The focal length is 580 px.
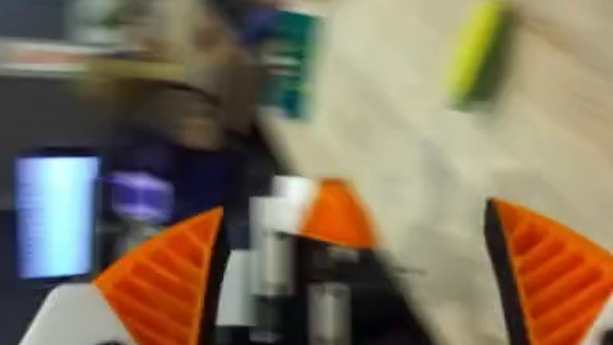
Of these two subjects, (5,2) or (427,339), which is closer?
(427,339)

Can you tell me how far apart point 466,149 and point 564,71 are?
0.412ft

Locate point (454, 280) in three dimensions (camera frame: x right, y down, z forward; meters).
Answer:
(0.137, 0.100, 0.533)

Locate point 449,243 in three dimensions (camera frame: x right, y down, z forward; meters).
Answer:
(0.135, 0.067, 0.543)

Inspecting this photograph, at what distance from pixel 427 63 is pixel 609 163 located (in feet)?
0.829

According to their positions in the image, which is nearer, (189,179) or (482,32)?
(482,32)

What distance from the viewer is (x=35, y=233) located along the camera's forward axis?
206.0cm

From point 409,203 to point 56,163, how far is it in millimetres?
1626

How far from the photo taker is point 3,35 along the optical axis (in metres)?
3.092

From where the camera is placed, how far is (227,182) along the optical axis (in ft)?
4.244

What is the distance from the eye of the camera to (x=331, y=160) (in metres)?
0.811

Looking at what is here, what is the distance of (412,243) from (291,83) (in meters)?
0.431

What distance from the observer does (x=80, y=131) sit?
3.181 meters

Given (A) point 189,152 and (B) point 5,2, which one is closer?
(A) point 189,152

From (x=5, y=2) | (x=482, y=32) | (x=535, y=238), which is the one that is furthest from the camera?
(x=5, y=2)

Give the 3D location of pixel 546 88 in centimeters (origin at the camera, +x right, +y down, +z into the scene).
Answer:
(18.3, -6.4, 43.6)

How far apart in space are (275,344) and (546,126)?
26.2 cm

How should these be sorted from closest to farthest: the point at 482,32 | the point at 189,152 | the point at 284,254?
the point at 284,254 → the point at 482,32 → the point at 189,152

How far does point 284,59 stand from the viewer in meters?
0.951

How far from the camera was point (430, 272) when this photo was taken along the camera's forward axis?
57.0 cm

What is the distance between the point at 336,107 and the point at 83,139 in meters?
2.685

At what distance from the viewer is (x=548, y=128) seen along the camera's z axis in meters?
0.434

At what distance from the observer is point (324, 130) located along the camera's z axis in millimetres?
835
